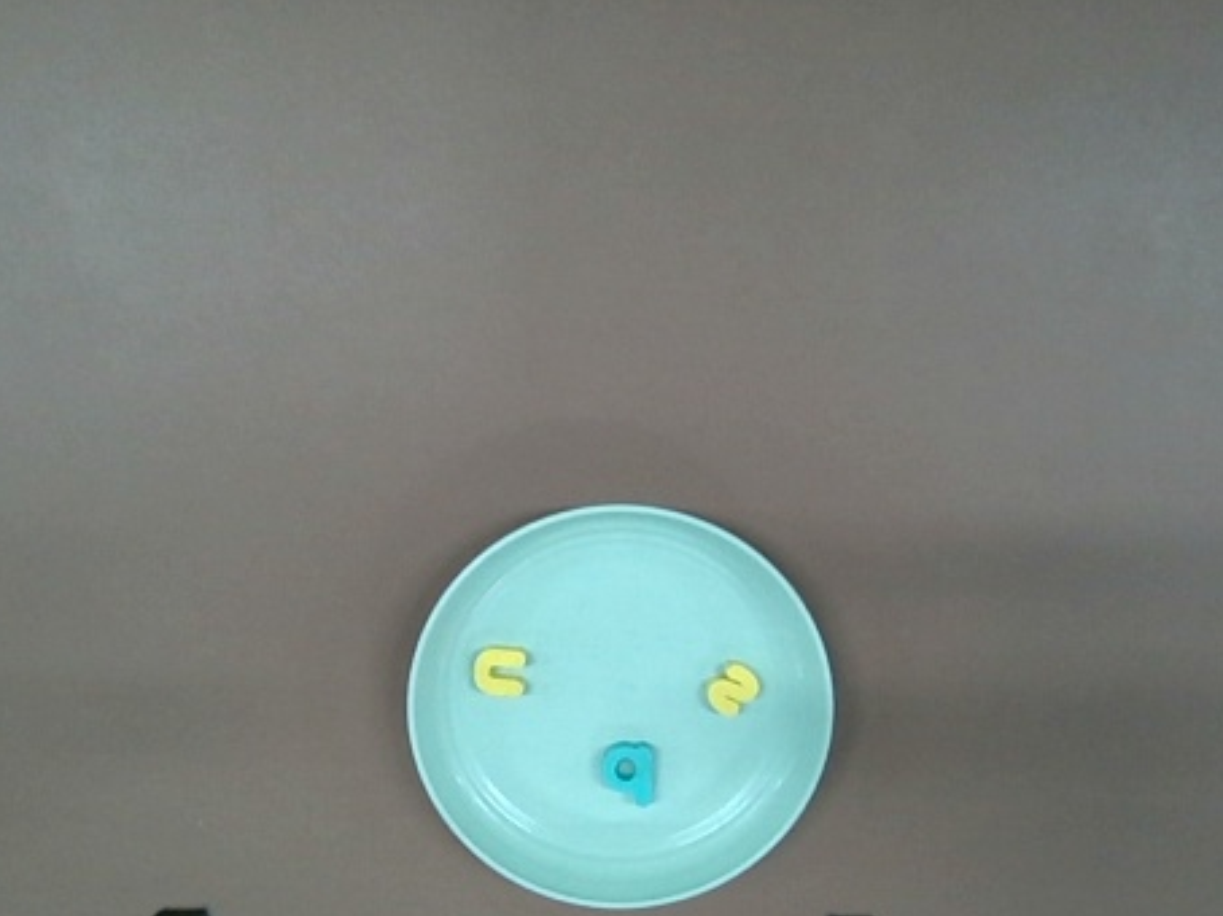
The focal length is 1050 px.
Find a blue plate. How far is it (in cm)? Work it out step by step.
Location: (623, 696)
Edge pixels: (408, 707), (831, 707)
Apparent size = 831 - 408 = 423 px
Real size ≈ 19.8 cm
Distance = focal length × real size / apparent size = 1050 × 19.8 / 423 = 49.1 cm
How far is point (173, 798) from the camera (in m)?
0.529
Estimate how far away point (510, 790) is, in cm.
51.6
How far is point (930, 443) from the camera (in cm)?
48.3
